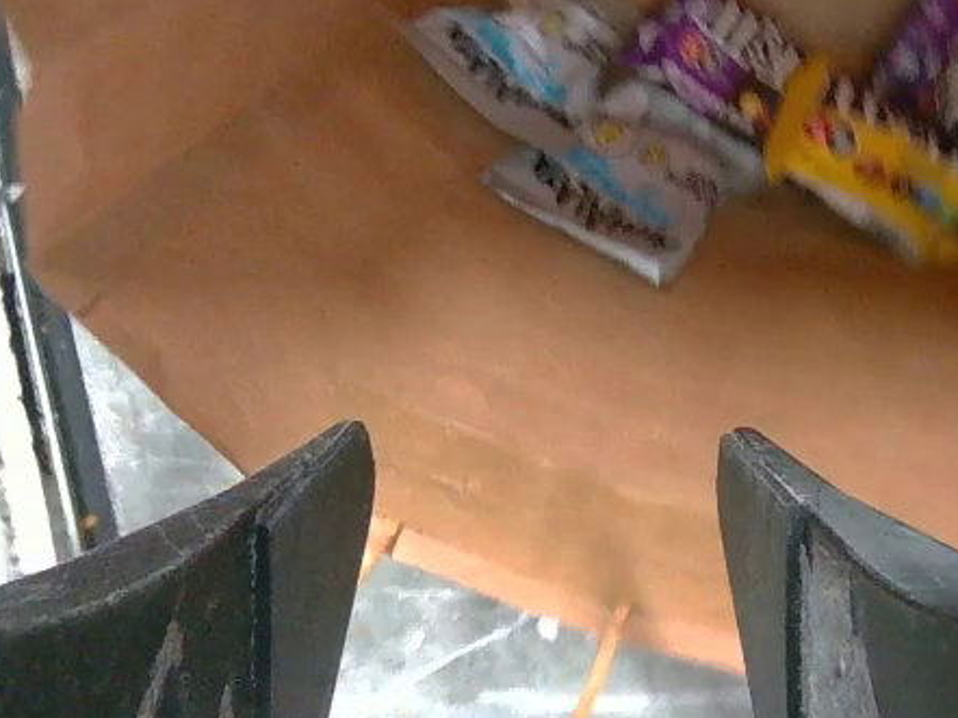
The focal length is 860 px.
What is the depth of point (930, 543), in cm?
9.1
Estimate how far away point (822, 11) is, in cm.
37.8
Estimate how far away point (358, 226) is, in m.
0.306
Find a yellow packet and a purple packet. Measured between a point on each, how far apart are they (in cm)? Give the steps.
Yellow packet: pixel (881, 172), depth: about 34.4 cm
Purple packet: pixel (727, 61), depth: about 37.1 cm
Gap in the image plane: about 7.9 cm
Depth gap = 37.1 - 34.4 = 2.7 cm
Straight-line distance = sqrt(gap in the image plane^2 + depth gap^2) = sqrt(7.9^2 + 2.7^2) = 8.3 cm
